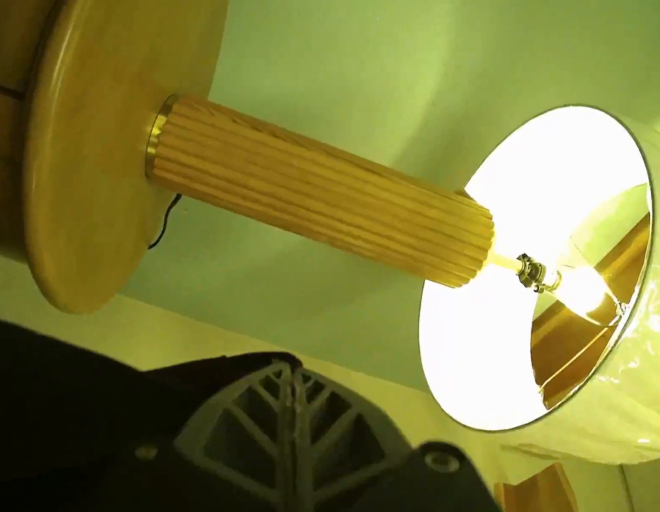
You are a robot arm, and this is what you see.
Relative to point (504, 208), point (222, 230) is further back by 11.6 in.
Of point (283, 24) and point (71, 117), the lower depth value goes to point (71, 117).
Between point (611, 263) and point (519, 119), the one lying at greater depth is point (611, 263).
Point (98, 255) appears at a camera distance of 15.9 in.
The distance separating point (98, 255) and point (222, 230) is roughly 25.3 in.
